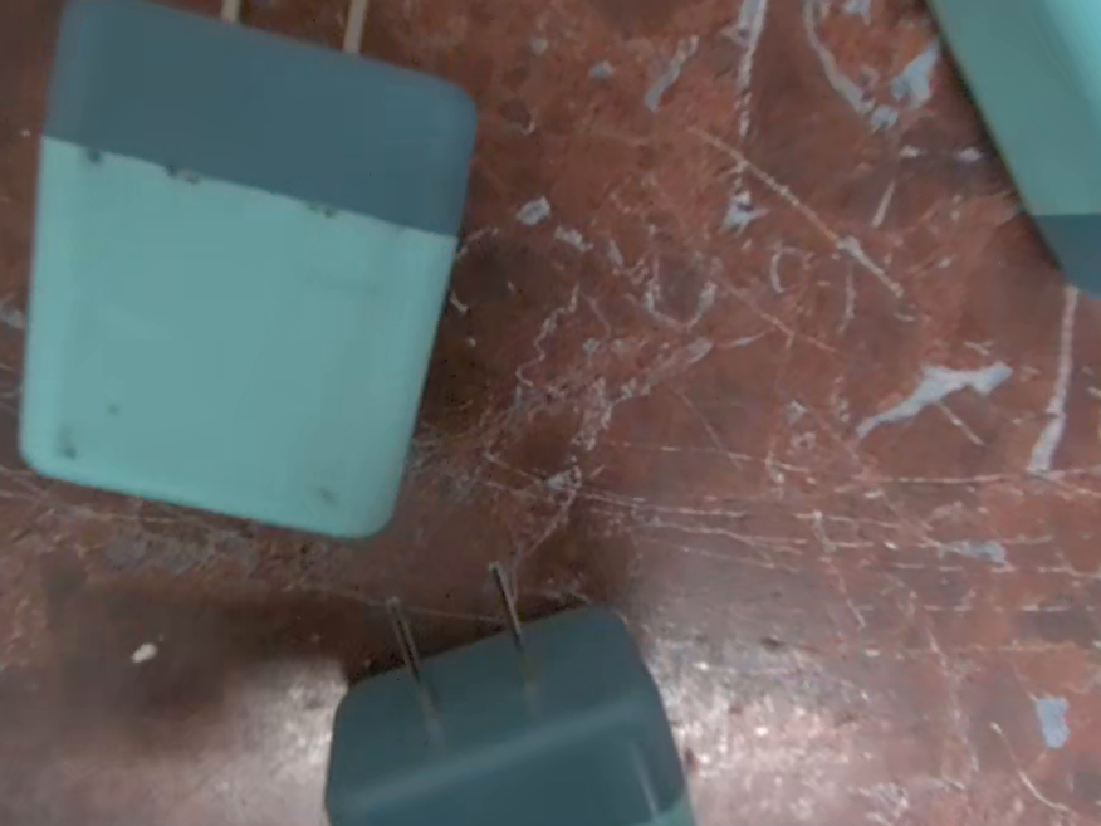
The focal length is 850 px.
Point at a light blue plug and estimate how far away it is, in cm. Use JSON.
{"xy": [239, 308], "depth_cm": 8.3}
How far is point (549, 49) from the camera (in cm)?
10.6
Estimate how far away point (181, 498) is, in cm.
8.9
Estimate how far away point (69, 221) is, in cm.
8.1
